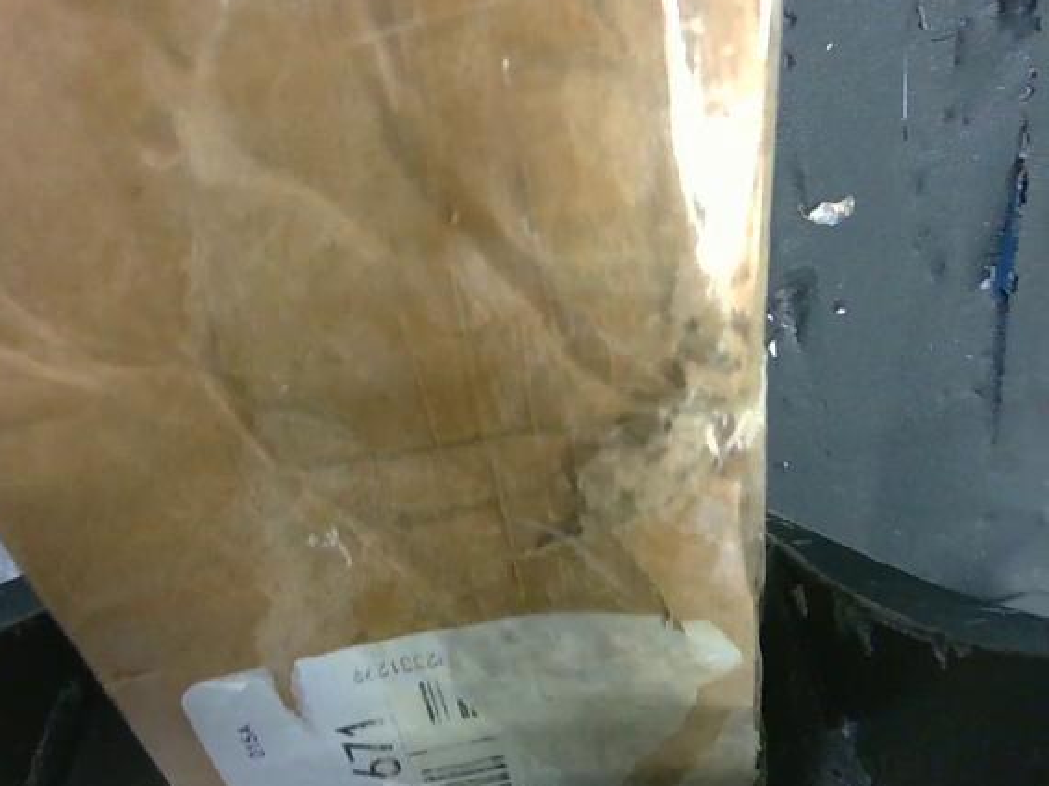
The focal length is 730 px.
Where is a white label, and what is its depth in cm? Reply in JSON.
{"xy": [496, 725], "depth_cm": 8.1}
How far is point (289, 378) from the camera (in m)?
0.07
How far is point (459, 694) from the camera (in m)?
0.08
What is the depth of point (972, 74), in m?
0.13
